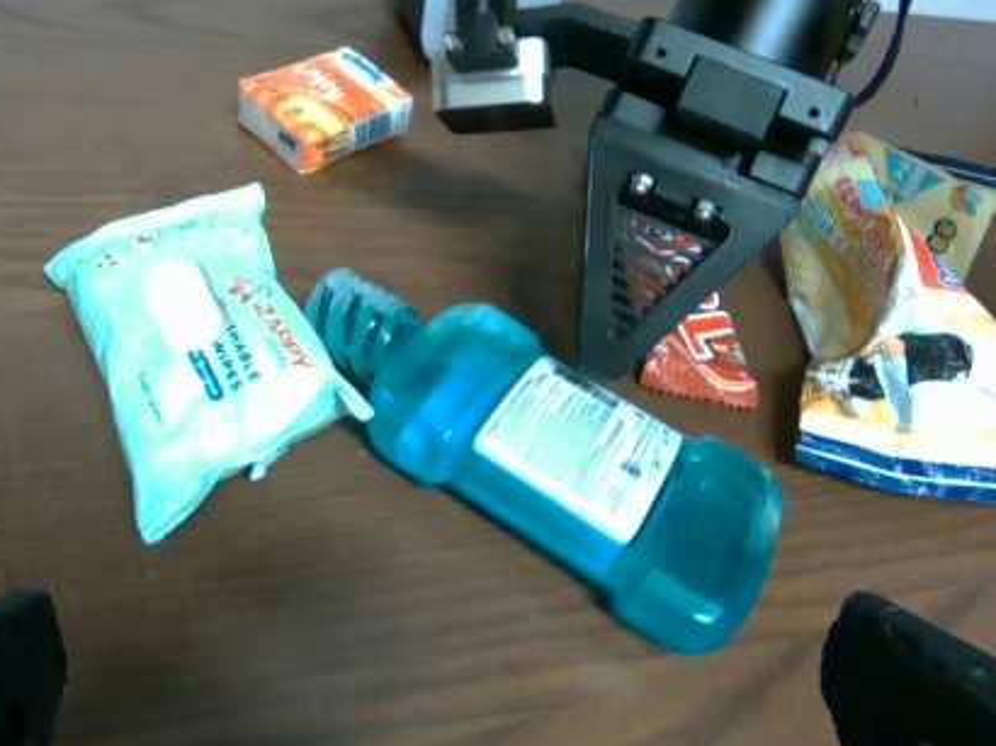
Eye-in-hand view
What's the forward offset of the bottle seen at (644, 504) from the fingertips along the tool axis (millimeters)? The axial distance from the jaws to the bottle seen at (644, 504) is 130 mm.
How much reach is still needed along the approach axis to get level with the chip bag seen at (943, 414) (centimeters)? The approach depth from the fingertips to the chip bag seen at (943, 414) is about 19.5 cm.
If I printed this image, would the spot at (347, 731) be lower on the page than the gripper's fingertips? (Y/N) Y.
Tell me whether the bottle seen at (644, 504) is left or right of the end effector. In this image, the bottle seen at (644, 504) sits on the gripper's right.
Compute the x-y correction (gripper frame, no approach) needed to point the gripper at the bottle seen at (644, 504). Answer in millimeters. The in-plane displacement from the gripper axis to the bottle seen at (644, 504) amounts to 65 mm to the right and 77 mm down.
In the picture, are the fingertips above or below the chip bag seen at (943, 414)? The fingertips appear below the chip bag seen at (943, 414) in the picture.
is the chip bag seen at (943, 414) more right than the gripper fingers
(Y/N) Y
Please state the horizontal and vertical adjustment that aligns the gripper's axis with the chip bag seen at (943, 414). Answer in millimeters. In the gripper's frame, pointing the fingers straight at the chip bag seen at (943, 414) calls for a shift of 199 mm to the right and 83 mm down.
